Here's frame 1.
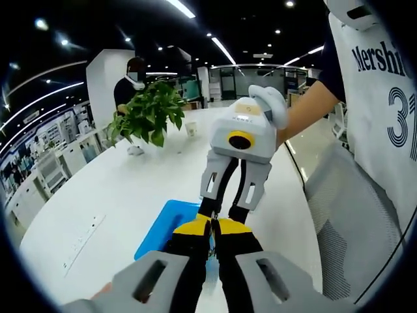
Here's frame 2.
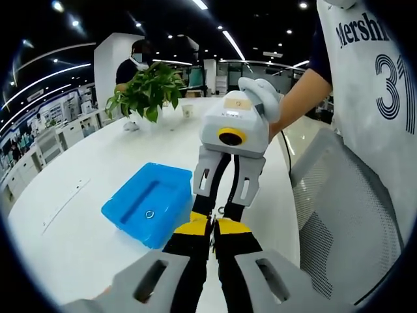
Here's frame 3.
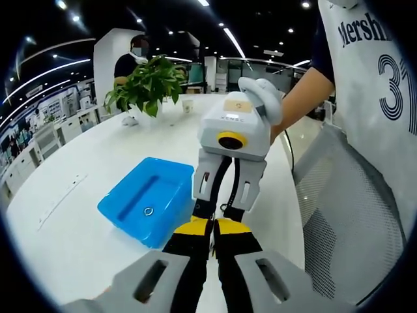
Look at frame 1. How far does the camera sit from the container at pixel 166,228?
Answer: ~271 mm.
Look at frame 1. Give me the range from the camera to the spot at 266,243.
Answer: ~225 mm.
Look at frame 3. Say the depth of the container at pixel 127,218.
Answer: ~205 mm.
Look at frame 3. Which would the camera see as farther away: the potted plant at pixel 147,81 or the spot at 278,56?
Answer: The spot at 278,56.
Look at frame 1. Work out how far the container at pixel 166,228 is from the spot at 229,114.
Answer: ~275 mm.
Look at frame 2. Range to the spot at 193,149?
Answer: ~468 mm.
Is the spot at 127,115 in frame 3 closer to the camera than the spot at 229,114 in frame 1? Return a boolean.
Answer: False
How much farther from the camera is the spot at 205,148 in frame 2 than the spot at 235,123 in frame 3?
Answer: 65 mm.
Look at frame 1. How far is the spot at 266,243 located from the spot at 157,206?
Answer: ~297 mm.
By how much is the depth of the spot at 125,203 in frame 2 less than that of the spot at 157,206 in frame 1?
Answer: 119 mm.
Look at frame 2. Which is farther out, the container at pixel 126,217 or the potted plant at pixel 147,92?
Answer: The potted plant.
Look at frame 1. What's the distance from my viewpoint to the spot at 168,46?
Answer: ~2855 mm.
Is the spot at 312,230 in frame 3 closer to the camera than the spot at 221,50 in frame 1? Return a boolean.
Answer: True
